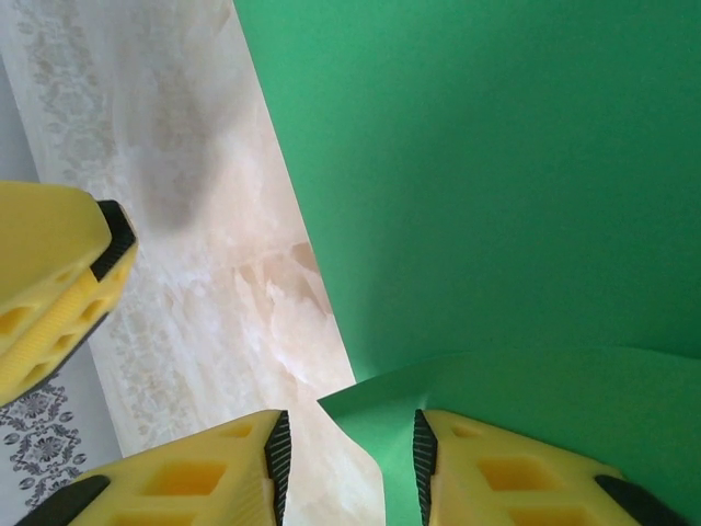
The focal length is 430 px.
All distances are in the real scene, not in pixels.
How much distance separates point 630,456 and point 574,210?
0.037 m

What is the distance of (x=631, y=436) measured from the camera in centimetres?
6.2

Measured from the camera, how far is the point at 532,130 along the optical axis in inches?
2.50

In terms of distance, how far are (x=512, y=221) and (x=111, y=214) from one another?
0.107m

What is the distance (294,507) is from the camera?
167 mm

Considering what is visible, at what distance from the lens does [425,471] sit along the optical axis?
89 millimetres

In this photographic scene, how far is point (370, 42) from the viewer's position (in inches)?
3.22

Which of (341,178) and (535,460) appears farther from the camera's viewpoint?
(341,178)

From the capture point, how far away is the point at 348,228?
100mm

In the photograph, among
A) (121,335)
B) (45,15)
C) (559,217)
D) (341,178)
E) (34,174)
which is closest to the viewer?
(559,217)

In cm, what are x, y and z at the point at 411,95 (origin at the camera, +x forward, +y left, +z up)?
(7.8, -1.1, 3.1)

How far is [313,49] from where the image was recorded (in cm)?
9.4

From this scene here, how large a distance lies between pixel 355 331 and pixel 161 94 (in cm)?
12.3

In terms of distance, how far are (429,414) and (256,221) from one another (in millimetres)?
78

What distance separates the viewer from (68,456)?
53.5cm

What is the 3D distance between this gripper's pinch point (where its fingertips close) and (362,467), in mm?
36

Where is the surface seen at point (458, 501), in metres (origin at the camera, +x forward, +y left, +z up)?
(0.065, -0.016, -0.035)

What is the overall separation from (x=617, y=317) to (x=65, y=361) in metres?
0.151

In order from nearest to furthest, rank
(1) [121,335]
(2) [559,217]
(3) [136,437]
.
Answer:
(2) [559,217] → (1) [121,335] → (3) [136,437]

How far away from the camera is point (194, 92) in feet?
0.467

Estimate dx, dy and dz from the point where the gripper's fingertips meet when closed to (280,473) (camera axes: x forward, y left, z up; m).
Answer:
(0.000, 0.016, -0.010)

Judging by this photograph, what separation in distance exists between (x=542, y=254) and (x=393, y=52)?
4.5 cm

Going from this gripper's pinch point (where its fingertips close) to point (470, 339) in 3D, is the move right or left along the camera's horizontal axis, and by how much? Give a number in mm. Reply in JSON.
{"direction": "right", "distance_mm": 22}

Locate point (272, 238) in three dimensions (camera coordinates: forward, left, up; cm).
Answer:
(12.7, 2.3, 0.9)

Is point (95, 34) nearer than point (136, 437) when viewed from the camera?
Yes

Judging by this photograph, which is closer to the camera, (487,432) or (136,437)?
(487,432)

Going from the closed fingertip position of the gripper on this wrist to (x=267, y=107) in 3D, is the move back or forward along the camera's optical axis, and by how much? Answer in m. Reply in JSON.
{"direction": "forward", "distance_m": 0.019}
